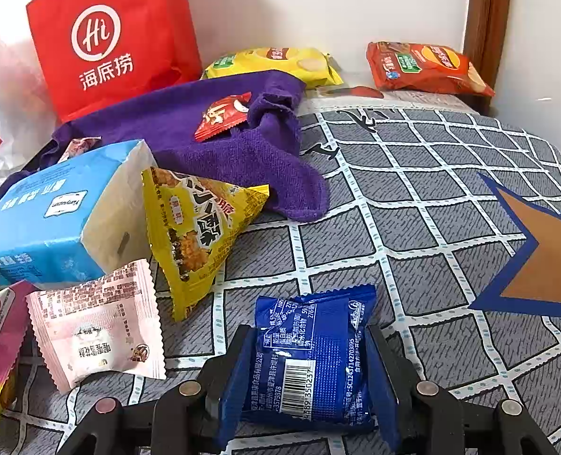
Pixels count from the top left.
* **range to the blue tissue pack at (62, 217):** 11 centimeters
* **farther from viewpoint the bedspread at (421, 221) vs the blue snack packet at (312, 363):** the bedspread
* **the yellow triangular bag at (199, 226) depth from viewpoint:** 13 centimeters
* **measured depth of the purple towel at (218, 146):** 17 centimeters
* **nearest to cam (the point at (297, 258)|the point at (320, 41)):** the point at (297, 258)
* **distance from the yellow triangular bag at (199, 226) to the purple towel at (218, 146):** 7 centimeters
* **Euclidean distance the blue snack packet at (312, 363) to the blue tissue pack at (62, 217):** 13 centimeters
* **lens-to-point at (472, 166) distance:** 20 centimeters
